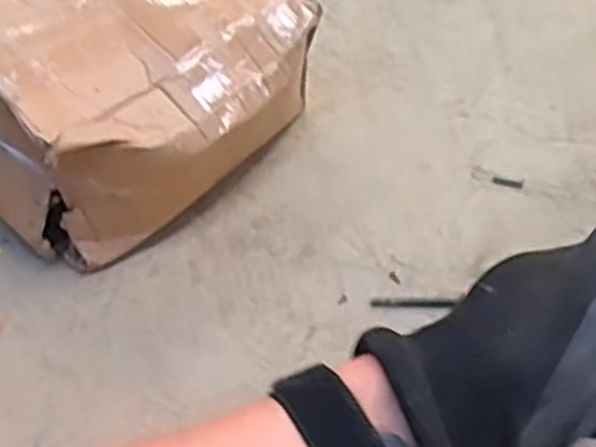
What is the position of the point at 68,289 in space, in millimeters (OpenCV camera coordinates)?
(-279, 80, 963)

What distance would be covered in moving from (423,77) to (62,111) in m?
0.59

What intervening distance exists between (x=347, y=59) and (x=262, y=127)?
0.28 m

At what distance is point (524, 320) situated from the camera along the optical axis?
263 mm

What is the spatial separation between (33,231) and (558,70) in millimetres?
851

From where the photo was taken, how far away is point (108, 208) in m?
0.94

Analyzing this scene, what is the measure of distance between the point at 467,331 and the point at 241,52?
79.0 cm

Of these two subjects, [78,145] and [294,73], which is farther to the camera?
[294,73]

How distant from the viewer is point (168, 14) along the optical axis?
3.330ft

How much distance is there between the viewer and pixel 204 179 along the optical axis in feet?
3.35

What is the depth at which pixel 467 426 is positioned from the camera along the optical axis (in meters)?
0.26

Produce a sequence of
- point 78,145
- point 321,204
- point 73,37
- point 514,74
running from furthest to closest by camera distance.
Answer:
point 514,74
point 321,204
point 73,37
point 78,145

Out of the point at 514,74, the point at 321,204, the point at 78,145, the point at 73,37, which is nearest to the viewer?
the point at 78,145

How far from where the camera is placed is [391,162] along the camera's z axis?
3.735ft

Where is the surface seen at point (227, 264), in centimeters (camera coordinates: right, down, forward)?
(-9.0, 5.2, 101.6)

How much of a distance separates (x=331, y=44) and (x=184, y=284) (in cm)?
50.8

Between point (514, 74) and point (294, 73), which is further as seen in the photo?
point (514, 74)

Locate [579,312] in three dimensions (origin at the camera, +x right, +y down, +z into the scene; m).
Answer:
(0.088, 0.028, 0.259)

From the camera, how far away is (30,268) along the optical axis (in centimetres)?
98.7

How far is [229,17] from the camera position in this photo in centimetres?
102.1

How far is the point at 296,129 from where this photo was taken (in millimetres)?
1168

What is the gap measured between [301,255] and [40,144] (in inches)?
14.04
